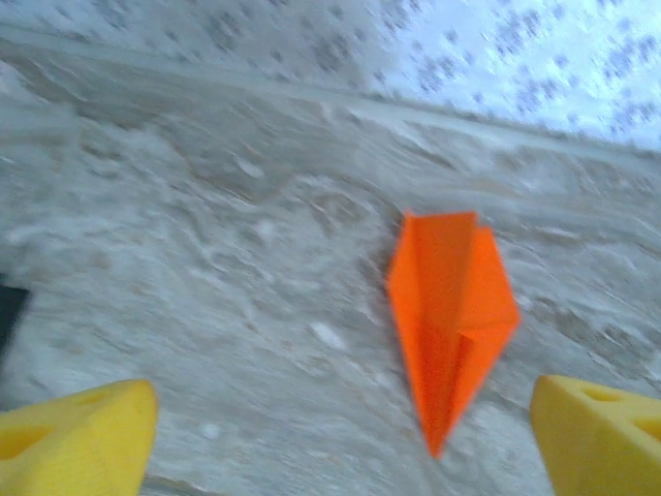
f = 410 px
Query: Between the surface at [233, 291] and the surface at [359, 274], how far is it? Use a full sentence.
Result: The surface at [359, 274] and the surface at [233, 291] are 11.1 cm apart.
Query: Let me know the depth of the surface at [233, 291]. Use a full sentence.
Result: In camera coordinates, the surface at [233, 291] has a depth of 34.5 cm.
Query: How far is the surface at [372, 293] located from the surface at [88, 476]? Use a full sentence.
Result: As the crow flies, the surface at [372, 293] to the surface at [88, 476] is 30.0 cm.
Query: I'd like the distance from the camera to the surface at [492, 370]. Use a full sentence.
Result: Looking through the camera, the surface at [492, 370] is about 34.6 cm away.
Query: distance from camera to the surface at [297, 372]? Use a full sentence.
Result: The estimated depth of the surface at [297, 372] from the camera is 32.4 cm.
